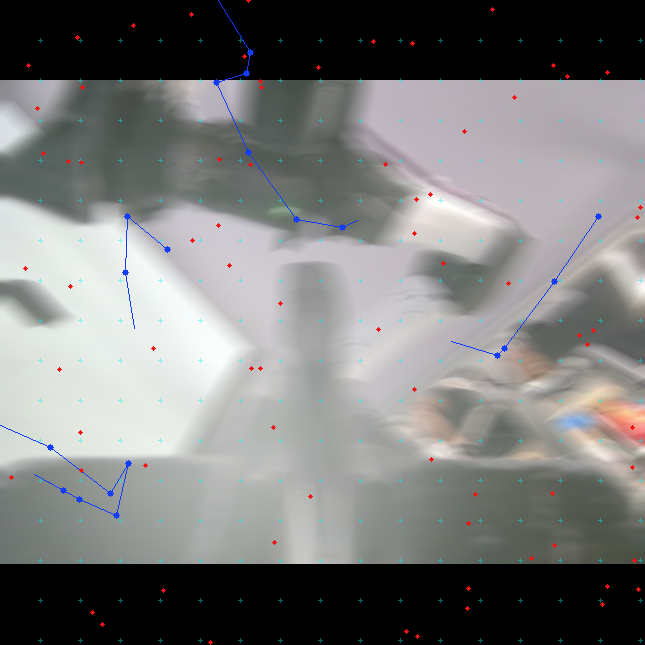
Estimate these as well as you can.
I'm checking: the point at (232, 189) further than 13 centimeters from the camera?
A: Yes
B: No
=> A
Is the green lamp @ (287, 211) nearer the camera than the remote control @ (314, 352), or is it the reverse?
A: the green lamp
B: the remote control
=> B
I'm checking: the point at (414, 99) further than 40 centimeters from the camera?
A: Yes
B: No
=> A
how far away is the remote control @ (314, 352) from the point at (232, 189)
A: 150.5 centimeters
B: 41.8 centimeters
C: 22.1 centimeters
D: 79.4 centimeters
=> C
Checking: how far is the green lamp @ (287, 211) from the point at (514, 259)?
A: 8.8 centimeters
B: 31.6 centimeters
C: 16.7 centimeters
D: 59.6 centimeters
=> B
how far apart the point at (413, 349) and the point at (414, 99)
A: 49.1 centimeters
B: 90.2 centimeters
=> A
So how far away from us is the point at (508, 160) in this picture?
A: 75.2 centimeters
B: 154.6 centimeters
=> A
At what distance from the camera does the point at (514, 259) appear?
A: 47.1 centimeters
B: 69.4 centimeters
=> A
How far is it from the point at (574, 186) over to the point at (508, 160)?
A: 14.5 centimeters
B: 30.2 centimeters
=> A
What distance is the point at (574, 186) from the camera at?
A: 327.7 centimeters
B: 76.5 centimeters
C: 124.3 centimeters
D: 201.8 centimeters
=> B
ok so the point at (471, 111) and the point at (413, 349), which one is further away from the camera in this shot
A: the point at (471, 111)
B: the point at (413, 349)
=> B
